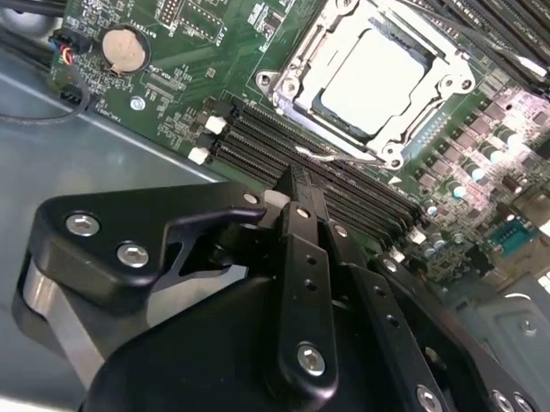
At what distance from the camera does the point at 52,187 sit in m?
0.149

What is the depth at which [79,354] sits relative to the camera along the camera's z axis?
0.212 ft

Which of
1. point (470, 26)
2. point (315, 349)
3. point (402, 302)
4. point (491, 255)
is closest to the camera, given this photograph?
point (315, 349)

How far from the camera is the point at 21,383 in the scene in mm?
258

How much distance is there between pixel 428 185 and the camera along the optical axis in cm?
21.7

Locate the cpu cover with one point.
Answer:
[372,80]

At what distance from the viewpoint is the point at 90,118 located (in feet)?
0.607

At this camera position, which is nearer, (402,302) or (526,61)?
(402,302)

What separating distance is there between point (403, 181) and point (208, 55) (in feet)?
0.454

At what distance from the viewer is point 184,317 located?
0.220ft

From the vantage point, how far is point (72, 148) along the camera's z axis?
0.538 feet

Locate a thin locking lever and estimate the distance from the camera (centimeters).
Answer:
[343,157], 21.1 centimeters

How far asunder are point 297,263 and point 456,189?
0.170 meters

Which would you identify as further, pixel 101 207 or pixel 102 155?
pixel 102 155

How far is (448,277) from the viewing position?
0.898ft

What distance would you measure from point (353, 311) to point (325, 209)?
51mm

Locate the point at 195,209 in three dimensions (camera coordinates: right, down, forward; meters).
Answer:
(-0.021, 0.001, 0.092)

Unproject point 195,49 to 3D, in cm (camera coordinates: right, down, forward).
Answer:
(-4.0, -7.8, 17.4)

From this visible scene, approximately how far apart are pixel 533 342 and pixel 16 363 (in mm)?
344
